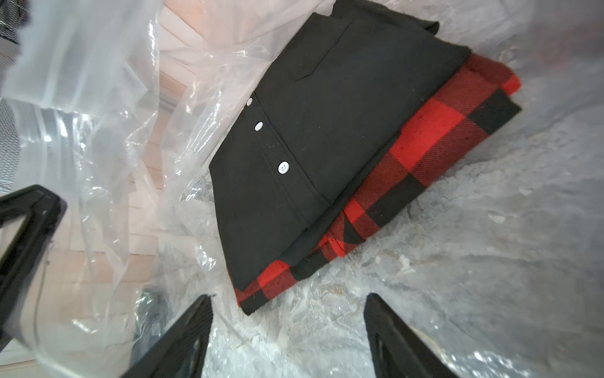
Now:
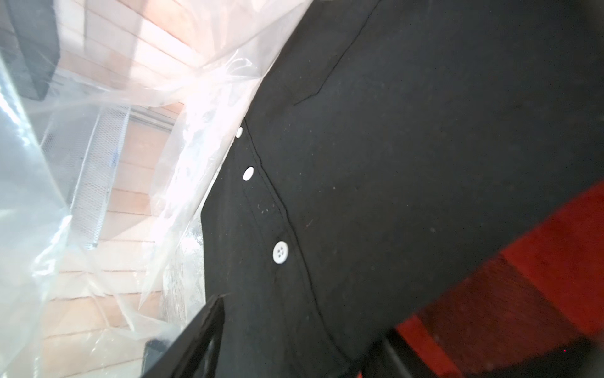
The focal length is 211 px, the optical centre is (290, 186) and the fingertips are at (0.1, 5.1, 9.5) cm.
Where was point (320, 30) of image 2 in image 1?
[314, 35]
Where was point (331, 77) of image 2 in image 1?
[320, 65]
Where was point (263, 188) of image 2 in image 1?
[270, 134]
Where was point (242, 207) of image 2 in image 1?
[252, 148]
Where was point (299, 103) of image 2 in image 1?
[298, 80]
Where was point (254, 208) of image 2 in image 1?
[263, 146]
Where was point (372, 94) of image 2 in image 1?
[346, 77]
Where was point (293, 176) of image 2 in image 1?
[292, 124]
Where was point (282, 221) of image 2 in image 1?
[284, 151]
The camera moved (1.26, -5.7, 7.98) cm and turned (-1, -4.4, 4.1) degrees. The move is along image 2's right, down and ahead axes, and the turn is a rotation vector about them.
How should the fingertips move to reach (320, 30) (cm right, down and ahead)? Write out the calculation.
Match in image 1: (314, 35)
Lens distortion: small
Corrected for the turn = (314, 35) rotated by (1, 4.4, -4.1) degrees = (320, 26)
Shift in y = 26 - 30 = -4 px, too small to triangulate
Estimated depth ≈ 15.9 cm
Right of the camera ≈ 2.2 cm
Down from the camera ≈ -11.0 cm
From the fingertips = (right, down, depth) - fingertips = (2.2, -11.0, 15.9) - (0.1, 5.1, 9.5) = (2.1, -16.1, 6.4) cm
Between the fingers? no
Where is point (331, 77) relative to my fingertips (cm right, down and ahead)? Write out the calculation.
Match in image 1: (320, 65)
Lens distortion: small, but non-square pixels can throw off triangulation
Estimated depth ≈ 12.9 cm
Right of the camera ≈ 2.5 cm
Down from the camera ≈ -6.2 cm
From the fingertips = (right, down, depth) - fingertips = (2.5, -6.2, 12.9) - (0.1, 5.1, 9.5) = (2.4, -11.3, 3.4) cm
Between the fingers? no
